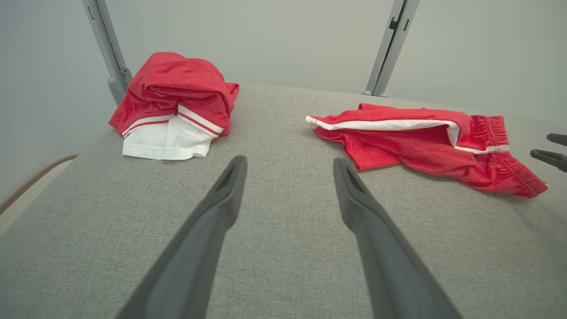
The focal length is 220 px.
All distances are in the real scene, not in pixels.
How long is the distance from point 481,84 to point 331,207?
954 mm

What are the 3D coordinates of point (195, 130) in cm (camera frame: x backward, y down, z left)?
(-29.9, -3.1, 12.0)

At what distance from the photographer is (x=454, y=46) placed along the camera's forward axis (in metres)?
0.731

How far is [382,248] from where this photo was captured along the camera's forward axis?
0.211ft

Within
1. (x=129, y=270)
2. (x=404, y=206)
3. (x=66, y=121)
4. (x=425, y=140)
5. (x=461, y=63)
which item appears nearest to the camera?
(x=129, y=270)

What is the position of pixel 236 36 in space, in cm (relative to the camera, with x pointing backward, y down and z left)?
(-77.0, -41.8, 16.5)

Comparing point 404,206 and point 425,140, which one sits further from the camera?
point 425,140

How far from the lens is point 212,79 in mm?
292

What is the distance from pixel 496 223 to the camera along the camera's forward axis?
0.827 ft

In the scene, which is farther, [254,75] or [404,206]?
[254,75]

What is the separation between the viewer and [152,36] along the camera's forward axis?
0.778 metres

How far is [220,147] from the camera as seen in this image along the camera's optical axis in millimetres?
315

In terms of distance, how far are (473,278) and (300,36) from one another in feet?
2.563

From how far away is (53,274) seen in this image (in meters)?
0.184

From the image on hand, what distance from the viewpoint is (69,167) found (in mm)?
284

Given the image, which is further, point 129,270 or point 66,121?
point 66,121

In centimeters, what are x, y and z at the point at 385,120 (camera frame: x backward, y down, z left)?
(-29.2, -4.4, -13.9)

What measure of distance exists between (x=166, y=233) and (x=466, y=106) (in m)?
1.117

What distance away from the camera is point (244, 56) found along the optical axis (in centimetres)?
81.5

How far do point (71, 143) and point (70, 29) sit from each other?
322 millimetres

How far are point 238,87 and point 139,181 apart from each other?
0.288m

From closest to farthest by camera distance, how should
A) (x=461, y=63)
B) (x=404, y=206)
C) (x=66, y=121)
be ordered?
(x=404, y=206)
(x=66, y=121)
(x=461, y=63)

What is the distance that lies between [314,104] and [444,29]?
640 mm
